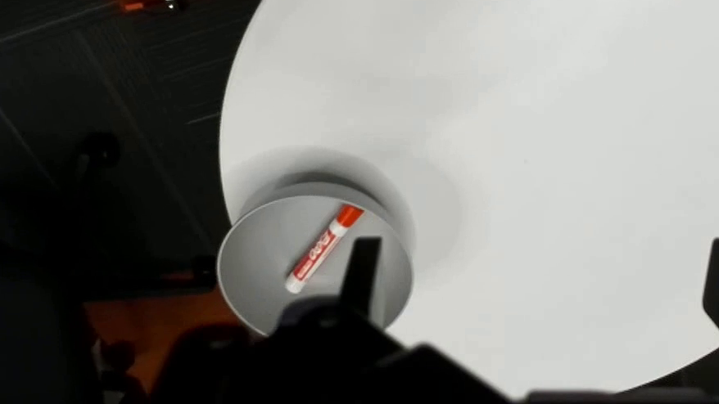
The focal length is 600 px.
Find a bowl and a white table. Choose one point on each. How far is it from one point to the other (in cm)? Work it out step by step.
Bowl: pixel (254, 265), depth ~ 55.4 cm
White table: pixel (557, 142), depth ~ 56.2 cm
Gap across the image ~ 30.3 cm
Depth gap = 56.2 - 55.4 = 0.8 cm
Straight-line distance = sqrt(gap across the image**2 + depth gap**2) = sqrt(30.3**2 + 0.8**2) = 30.3 cm
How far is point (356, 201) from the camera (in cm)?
51.9
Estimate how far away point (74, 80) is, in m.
1.260
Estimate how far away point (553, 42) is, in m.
0.511
